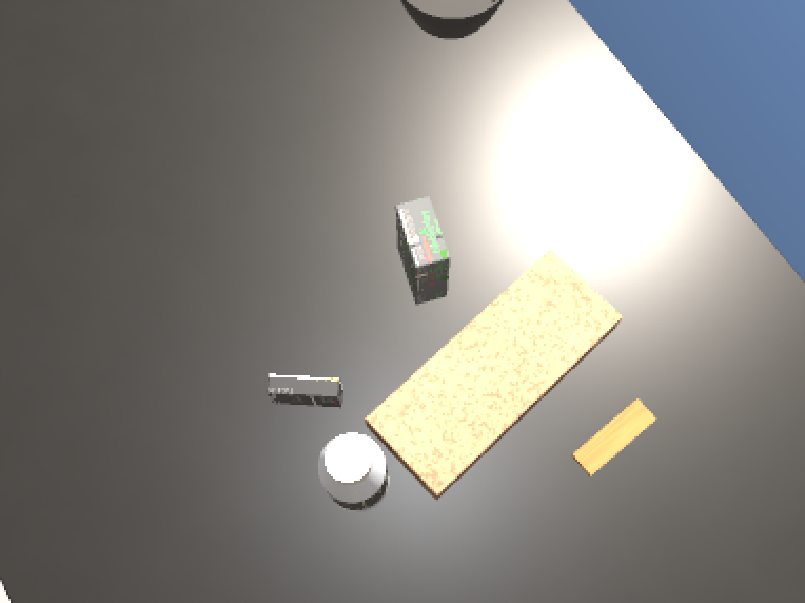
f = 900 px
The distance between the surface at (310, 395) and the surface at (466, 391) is 115 millimeters.
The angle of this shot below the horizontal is 71 deg.
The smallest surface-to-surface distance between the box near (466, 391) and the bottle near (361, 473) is 10 millimeters.
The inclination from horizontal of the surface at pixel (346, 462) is 0 deg.
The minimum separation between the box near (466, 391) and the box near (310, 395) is 25 millimeters.
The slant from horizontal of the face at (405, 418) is 0 deg.
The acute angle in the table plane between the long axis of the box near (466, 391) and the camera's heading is 49 deg.
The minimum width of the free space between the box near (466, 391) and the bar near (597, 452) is 46 millimeters.
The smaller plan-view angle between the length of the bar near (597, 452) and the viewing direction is 54 deg.
